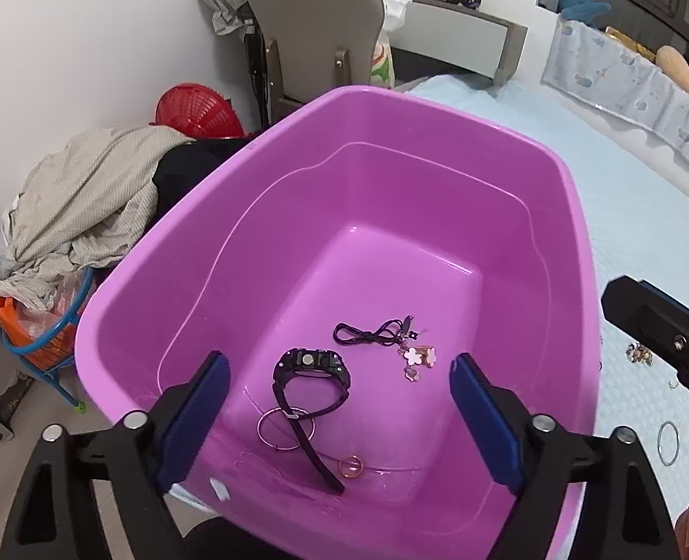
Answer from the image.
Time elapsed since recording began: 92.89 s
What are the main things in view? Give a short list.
Purple tub, black watch, rings, charms, black cord, cloth

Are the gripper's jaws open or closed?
The gripper is open.

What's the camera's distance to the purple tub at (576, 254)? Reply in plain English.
The estimated depth of the purple tub at (576, 254) from the camera is 17.4 cm.

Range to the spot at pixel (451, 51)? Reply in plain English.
Along the camera's viewing axis, the spot at pixel (451, 51) is 75.9 cm out.

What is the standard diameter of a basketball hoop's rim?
18 inches (about 46 cm)

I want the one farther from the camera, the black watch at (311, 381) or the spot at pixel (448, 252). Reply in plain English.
Comparing how far the black watch at (311, 381) and the spot at pixel (448, 252) are from the camera, the farther is the spot at pixel (448, 252).

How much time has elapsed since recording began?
92.89 seconds

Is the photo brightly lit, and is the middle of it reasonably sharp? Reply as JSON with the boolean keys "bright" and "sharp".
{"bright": true, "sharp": true}

